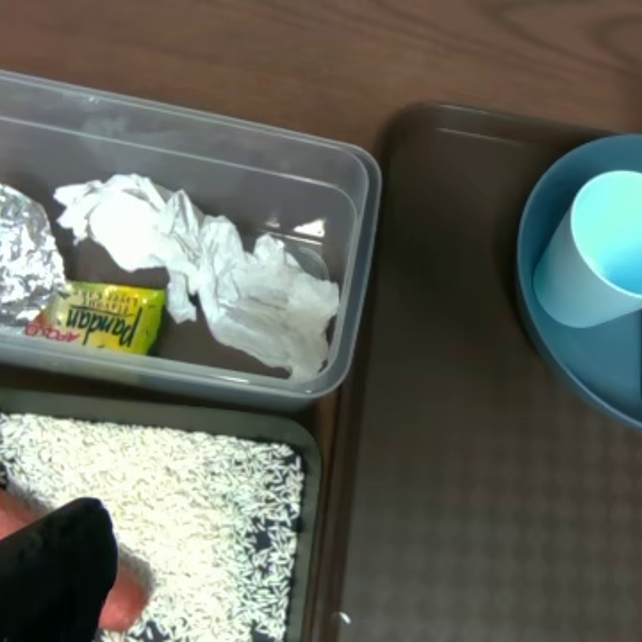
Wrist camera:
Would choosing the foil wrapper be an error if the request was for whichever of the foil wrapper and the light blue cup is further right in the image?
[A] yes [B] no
A
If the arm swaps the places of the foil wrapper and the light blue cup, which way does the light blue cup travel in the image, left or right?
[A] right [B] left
B
